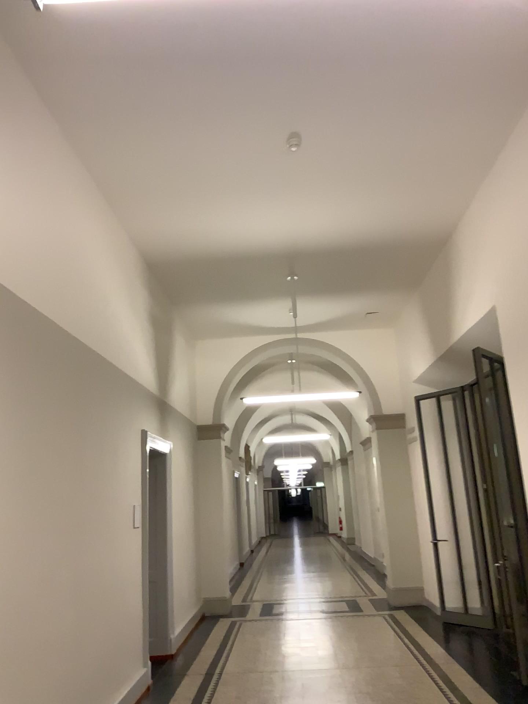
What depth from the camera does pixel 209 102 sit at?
4.20 m

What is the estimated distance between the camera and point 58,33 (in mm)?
3535

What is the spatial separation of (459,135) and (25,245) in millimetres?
3461

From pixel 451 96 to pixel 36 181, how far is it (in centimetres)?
300

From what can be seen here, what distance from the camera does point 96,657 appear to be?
14.4 feet

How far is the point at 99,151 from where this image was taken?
470 centimetres

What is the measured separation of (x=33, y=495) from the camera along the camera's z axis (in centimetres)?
347

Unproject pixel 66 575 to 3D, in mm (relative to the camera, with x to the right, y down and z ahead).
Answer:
(-1316, 1539, 3912)

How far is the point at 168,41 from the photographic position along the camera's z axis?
3627 millimetres

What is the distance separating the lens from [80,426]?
14.3ft

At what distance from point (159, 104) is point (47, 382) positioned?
2109mm

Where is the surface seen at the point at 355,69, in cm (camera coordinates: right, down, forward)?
(62, -186, 395)

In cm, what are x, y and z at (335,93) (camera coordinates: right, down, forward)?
(52, -180, 420)

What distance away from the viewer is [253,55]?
3779mm

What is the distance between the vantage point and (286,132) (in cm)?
462
